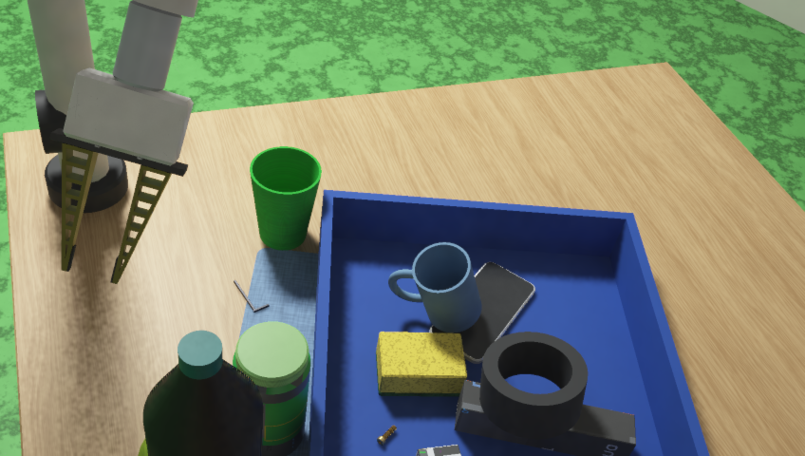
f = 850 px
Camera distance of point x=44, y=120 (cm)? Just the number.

97.6

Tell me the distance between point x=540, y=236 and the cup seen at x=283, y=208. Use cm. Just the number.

33.8

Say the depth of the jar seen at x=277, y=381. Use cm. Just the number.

76.8

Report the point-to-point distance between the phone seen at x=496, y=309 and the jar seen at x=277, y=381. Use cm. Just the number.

35.3

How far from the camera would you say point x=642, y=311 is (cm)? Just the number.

101.5

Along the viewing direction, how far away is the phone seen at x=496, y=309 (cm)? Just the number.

103.6

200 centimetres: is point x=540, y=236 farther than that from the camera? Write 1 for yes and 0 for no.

0

